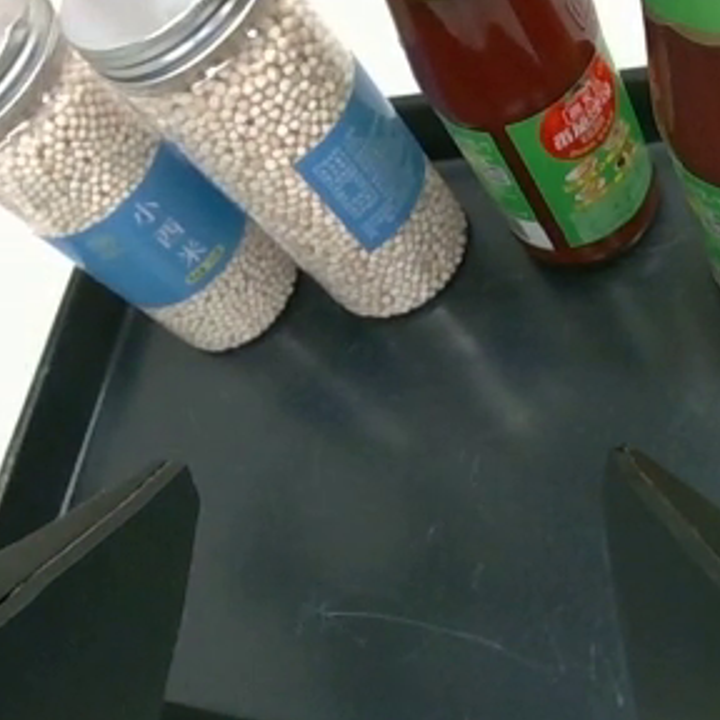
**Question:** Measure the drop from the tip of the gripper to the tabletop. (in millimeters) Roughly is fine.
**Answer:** 155 millimeters

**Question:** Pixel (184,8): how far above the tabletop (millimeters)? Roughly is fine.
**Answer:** 149 millimeters

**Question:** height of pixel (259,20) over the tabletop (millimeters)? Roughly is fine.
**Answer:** 132 millimeters

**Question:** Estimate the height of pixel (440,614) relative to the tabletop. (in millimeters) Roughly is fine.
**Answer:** 0 millimeters

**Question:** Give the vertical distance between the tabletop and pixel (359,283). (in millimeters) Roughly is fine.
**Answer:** 29 millimeters

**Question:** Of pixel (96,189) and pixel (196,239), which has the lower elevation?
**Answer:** pixel (196,239)

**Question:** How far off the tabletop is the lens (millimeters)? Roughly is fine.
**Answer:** 283 millimeters

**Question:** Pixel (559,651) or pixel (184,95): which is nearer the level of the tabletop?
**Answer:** pixel (559,651)

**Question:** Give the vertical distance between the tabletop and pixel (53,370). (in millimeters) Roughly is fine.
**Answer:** 21 millimeters

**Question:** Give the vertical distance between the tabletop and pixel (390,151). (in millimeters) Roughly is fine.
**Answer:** 65 millimeters

